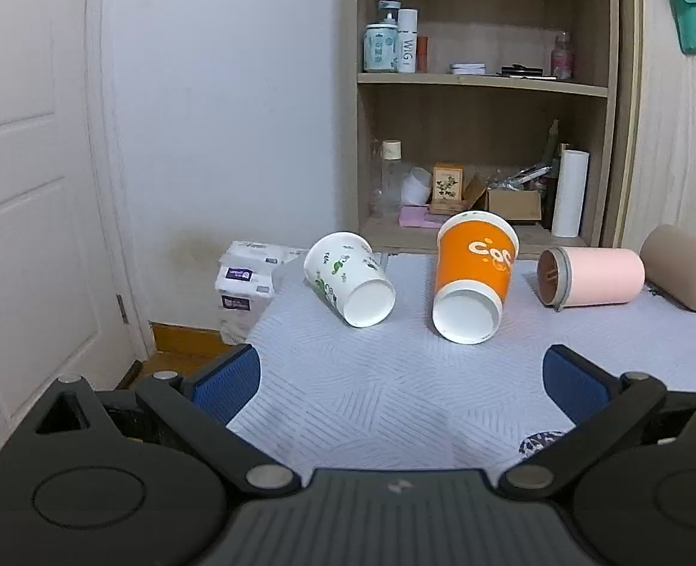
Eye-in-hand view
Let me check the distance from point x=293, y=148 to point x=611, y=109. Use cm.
81.0 centimetres
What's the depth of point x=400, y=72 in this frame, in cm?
73.1 centimetres
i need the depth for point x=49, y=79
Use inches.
35.9 inches
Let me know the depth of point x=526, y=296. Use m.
0.456 metres
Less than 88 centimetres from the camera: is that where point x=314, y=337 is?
yes
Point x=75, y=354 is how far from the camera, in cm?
115.1 centimetres
